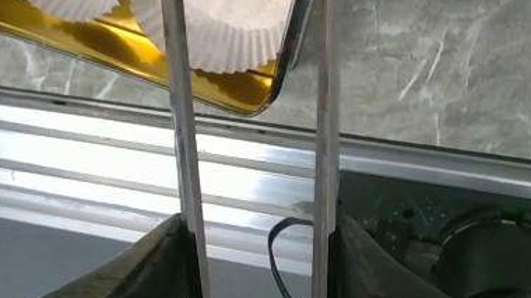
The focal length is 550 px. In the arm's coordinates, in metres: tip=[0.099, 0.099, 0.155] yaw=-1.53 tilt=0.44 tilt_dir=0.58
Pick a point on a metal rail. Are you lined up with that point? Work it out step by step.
Metal rail: at (34, 155)
Where the gripper would land: (342, 57)
Error right in the image: about -0.195 m
Error up in the image: about -0.079 m
Image right, in the arm's axes = (cos(yaw), sin(yaw)) = (cos(-1.53), sin(-1.53)) = (0.041, -0.999)
Image up, in the arm's axes = (-sin(yaw), cos(yaw)) = (0.999, 0.041)
Move = error right * image right + error up * image up = -0.195 * (0.041, -0.999) + (-0.079) * (0.999, 0.041) = (-0.087, 0.192) m
Goal = tip + move = (0.099, 0.099) + (-0.087, 0.192) = (0.012, 0.291) m
Length of the move = sqrt((-0.087)^2 + 0.192^2) = 0.211 m
Lined up (within 0.02 m)? 0.211 >= 0.02, so no
